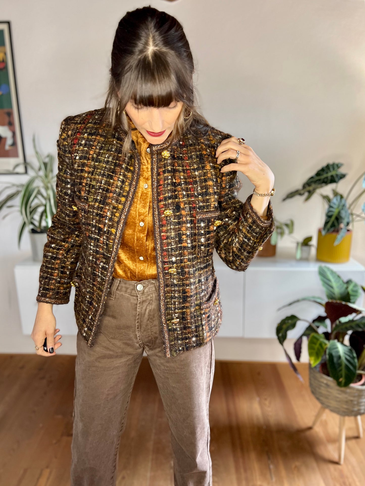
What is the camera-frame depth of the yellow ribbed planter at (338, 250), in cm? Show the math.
Edge pixels: (317, 245), (351, 245)
Actual size across the line of sight ~ 18.7 cm
Size in pixels = 351 - 317 = 34 px
Focal length ~ 410 px
Depth = focal length * actual size / size in pixels = 410 * 18.7 / 34 = 225.5 cm
